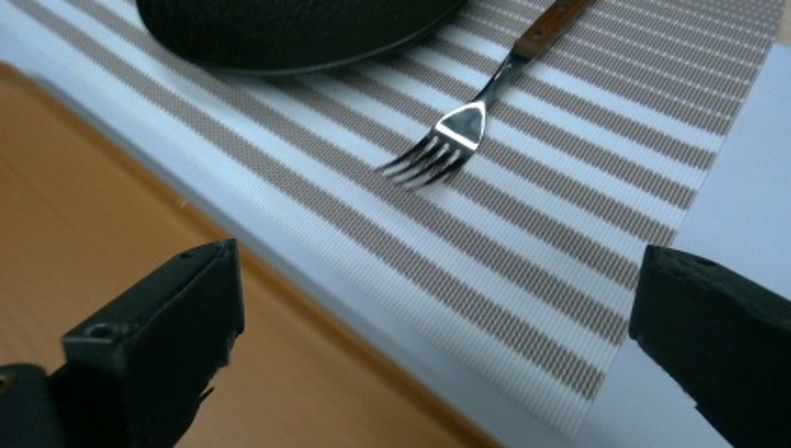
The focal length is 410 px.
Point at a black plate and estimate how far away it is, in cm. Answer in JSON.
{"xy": [254, 36], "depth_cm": 22.2}
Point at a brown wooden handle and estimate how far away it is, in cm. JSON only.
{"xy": [528, 45], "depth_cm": 20.0}
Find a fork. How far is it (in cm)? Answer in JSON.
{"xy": [431, 163], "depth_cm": 18.6}
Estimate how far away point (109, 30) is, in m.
0.253
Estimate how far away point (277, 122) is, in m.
0.207
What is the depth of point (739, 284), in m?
0.072
